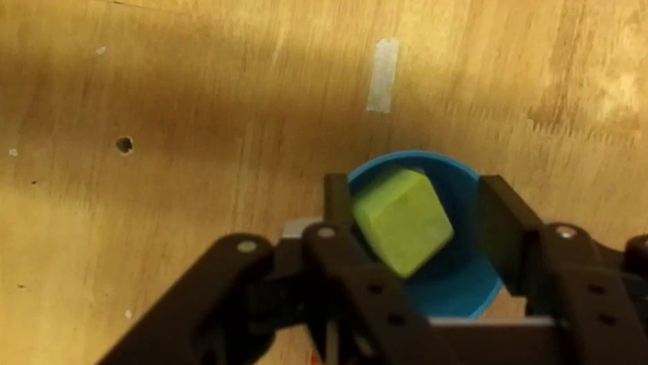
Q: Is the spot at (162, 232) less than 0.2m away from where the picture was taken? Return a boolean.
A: False
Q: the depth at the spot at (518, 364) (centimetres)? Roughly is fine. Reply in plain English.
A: The range from the camera to the spot at (518, 364) is 9cm.
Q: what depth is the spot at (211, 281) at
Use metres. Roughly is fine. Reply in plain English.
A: The distance from the camera to the spot at (211, 281) is 0.10m.
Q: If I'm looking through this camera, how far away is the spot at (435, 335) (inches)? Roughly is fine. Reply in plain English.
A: From where the picture was taken, the spot at (435, 335) is about 3in away.
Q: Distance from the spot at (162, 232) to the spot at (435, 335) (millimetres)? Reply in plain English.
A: The distance of the spot at (435, 335) from the spot at (162, 232) is about 247mm.
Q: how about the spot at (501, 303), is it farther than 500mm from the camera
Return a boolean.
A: False
